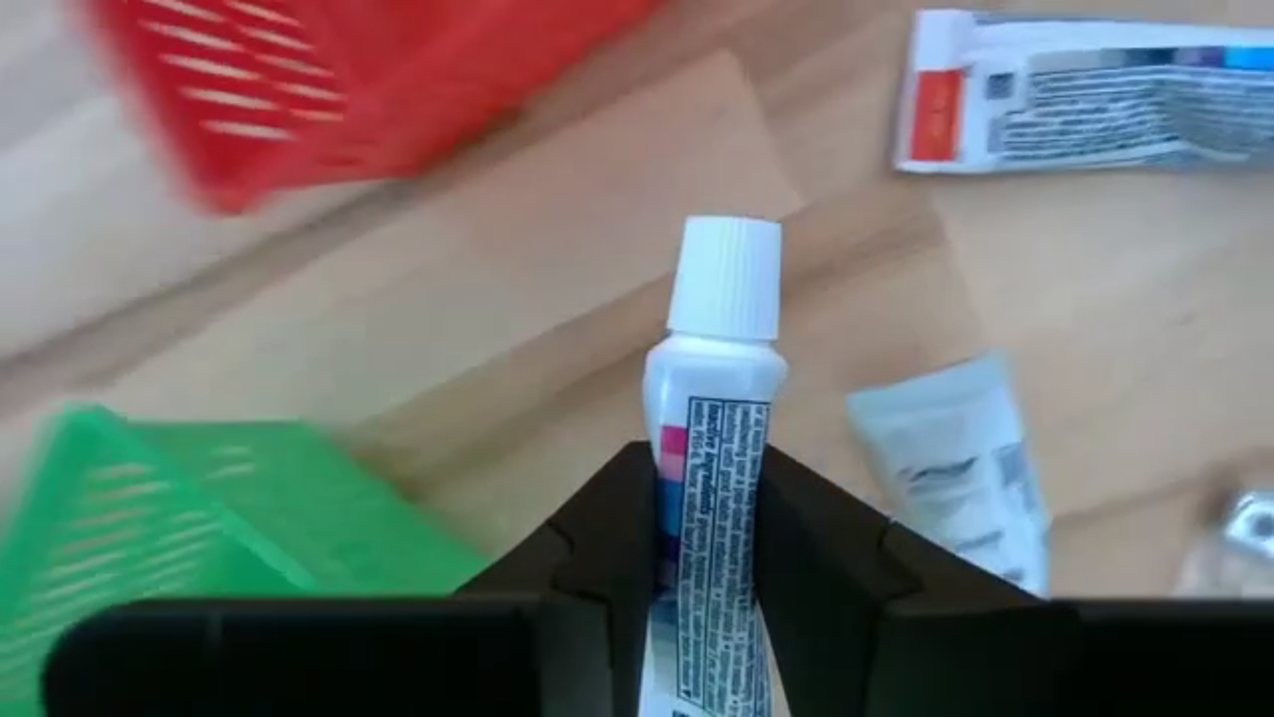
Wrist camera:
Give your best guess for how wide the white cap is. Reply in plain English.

The white cap measures 0.6 inches across.

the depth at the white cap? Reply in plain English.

Along the camera's viewing axis, the white cap is 3.7 inches out.

